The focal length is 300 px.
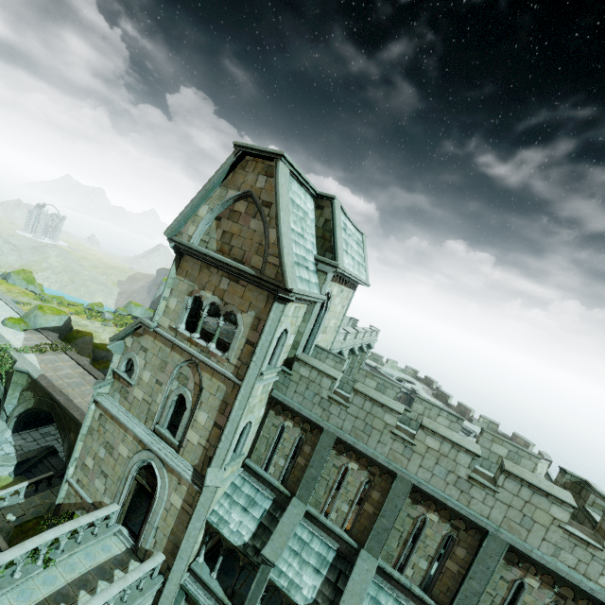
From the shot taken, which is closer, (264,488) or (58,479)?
(264,488)

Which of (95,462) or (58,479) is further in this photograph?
(58,479)

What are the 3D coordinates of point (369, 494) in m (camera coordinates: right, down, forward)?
(2.65, 7.65, 12.03)

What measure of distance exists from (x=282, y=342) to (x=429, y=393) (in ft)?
129

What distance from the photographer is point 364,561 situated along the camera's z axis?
37.7 ft

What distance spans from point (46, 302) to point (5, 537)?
39510 millimetres

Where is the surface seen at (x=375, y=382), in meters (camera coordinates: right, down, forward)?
(3.72, 4.06, 15.36)

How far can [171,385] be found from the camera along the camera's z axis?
1341 cm

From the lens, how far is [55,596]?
10.5 metres

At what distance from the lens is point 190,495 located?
12.2 meters

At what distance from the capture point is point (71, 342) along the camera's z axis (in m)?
29.2

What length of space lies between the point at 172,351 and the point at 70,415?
39.5 feet

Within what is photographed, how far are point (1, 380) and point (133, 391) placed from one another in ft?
57.7

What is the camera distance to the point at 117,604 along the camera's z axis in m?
10.8

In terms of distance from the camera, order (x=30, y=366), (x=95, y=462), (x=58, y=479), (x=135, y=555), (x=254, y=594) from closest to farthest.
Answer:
(x=254, y=594) → (x=135, y=555) → (x=95, y=462) → (x=58, y=479) → (x=30, y=366)

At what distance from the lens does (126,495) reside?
535 inches

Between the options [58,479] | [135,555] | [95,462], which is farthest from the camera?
[58,479]

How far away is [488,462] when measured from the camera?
1321cm

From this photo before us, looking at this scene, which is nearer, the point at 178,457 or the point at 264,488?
the point at 178,457

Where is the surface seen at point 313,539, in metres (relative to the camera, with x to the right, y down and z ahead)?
(0.45, 9.79, 12.50)

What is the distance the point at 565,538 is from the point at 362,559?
6.74 meters

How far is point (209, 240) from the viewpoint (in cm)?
1298

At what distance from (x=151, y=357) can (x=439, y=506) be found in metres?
13.2
